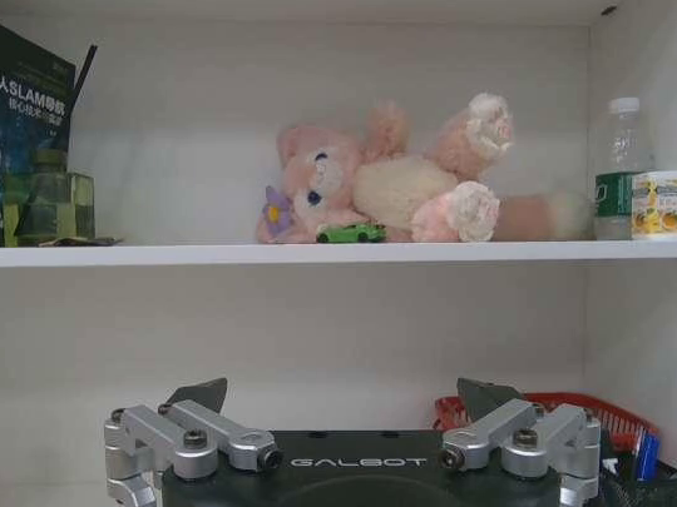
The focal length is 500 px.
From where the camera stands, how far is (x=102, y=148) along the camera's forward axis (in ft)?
2.268

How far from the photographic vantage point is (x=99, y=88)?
2.262 ft

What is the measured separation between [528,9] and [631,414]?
56.9 cm

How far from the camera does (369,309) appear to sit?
735 millimetres

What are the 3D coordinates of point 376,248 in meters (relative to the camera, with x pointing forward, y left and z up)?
(0.493, -0.038, 0.004)

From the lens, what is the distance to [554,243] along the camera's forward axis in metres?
0.512

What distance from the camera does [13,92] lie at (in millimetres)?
576

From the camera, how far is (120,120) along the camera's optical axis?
0.693 meters

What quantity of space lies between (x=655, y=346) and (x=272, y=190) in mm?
528

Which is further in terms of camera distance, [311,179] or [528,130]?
[528,130]

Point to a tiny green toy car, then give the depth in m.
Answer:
[351, 232], 0.561 m

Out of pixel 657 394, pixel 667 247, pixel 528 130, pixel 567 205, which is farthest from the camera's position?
pixel 528 130

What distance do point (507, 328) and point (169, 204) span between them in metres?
0.536

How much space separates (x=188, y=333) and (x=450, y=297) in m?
0.393

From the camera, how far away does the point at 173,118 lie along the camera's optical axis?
0.701 m

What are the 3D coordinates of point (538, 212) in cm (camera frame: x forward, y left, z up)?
(69.7, -27.7, 5.7)

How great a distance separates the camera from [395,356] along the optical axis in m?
0.740

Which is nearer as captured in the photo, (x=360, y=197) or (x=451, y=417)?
(x=360, y=197)
